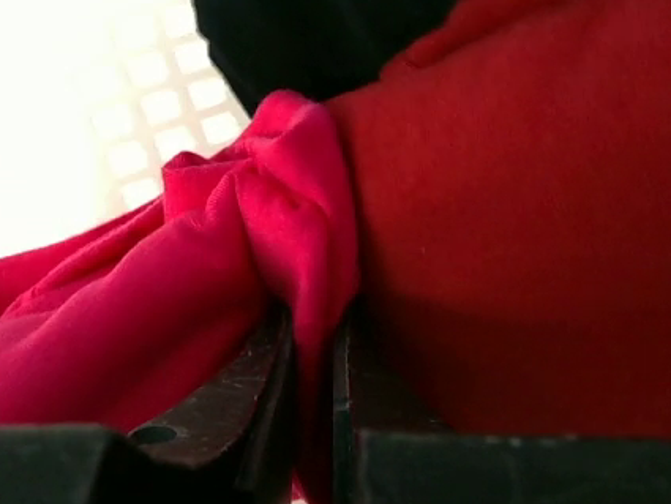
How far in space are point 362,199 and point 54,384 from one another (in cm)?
7.5

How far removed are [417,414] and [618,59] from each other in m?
0.075

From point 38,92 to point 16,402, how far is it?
0.365 m

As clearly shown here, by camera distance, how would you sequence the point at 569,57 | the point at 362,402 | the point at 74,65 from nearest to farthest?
the point at 362,402
the point at 569,57
the point at 74,65

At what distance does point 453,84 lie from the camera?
13.1 cm

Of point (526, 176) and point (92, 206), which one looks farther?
point (92, 206)

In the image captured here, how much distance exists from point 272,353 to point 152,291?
3.8 cm

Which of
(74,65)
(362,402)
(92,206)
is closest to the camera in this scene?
(362,402)

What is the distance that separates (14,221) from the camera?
589 millimetres

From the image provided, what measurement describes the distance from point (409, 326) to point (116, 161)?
305mm

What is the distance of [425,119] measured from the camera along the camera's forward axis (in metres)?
0.132

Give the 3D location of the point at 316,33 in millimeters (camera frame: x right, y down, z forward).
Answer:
(-5, -59, 167)

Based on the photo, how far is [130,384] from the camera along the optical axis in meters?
0.133

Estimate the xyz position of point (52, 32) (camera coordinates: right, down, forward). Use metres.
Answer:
(-0.176, -0.137, 0.383)

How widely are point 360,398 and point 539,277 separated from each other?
5.0 cm

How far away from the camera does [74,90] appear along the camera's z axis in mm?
391

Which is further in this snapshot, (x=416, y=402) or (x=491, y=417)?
(x=491, y=417)

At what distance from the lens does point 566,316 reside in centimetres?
12.0

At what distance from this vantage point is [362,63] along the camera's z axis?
0.162 meters

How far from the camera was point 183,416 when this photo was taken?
82 millimetres

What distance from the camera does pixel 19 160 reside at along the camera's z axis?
515mm

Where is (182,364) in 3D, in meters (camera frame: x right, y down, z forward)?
(-0.033, 0.024, 0.136)

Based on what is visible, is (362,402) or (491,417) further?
(491,417)
